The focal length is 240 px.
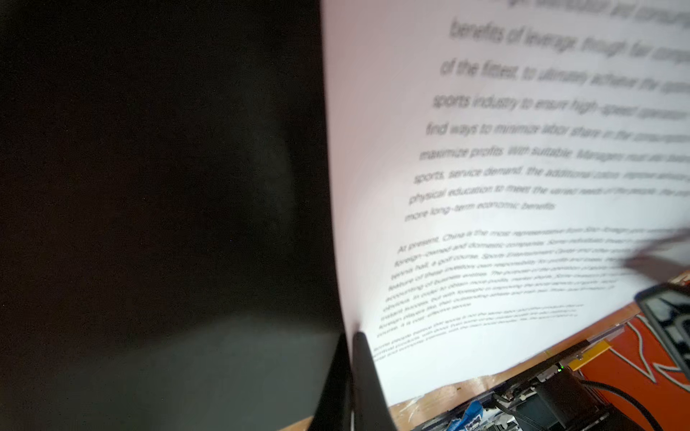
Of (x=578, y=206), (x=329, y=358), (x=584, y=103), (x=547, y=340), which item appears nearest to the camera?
(x=584, y=103)

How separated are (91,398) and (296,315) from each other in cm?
6.2

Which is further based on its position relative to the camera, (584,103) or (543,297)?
(543,297)

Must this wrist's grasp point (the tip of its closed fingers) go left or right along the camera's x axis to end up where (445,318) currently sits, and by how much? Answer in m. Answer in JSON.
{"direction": "right", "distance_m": 0.047}

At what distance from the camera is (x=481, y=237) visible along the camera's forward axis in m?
0.088

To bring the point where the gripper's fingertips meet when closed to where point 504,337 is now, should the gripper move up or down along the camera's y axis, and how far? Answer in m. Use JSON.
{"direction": "down", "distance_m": 0.026}

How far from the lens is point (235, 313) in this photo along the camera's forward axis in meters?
0.073

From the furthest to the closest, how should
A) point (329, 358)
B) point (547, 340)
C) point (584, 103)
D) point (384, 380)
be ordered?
1. point (547, 340)
2. point (384, 380)
3. point (329, 358)
4. point (584, 103)

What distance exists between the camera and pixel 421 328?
0.119 m

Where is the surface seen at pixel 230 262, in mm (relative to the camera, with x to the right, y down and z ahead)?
(-31, 13, 62)

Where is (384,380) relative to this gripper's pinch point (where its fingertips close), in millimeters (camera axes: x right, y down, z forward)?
(21, 44, 47)

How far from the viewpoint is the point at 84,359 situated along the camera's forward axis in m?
0.062

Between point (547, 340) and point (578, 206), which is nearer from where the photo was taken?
point (578, 206)

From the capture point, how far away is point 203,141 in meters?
0.045

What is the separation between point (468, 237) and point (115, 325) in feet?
0.345

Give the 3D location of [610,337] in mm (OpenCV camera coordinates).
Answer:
(575, 270, 534)

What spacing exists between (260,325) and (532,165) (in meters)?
0.097

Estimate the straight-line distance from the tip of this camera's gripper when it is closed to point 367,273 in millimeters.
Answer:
32

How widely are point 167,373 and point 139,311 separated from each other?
0.101 ft

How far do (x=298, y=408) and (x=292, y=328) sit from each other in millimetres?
76

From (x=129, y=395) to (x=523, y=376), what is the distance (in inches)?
20.11

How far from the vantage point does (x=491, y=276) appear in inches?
4.12

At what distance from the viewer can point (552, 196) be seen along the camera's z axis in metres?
0.082

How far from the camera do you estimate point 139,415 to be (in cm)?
8.4

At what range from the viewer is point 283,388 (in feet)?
0.366

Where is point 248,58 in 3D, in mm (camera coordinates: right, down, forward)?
(-17, -23, 40)

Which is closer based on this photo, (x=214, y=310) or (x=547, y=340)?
(x=214, y=310)
